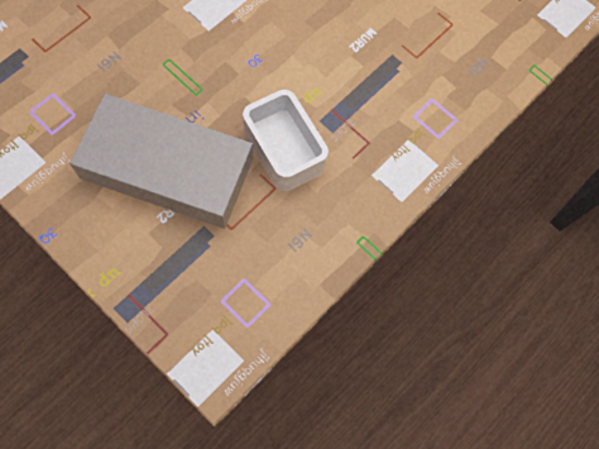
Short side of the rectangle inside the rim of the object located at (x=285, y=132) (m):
0.054 m
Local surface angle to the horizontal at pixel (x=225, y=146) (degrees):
0 deg
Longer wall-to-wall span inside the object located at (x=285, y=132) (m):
0.090 m
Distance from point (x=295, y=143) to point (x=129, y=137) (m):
0.195 m
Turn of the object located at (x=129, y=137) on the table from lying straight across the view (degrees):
19 deg
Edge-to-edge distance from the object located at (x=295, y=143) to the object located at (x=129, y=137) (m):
0.006 m
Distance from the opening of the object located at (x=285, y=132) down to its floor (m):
0.035 m
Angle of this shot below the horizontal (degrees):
69 deg
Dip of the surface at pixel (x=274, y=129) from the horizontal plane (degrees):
0 deg
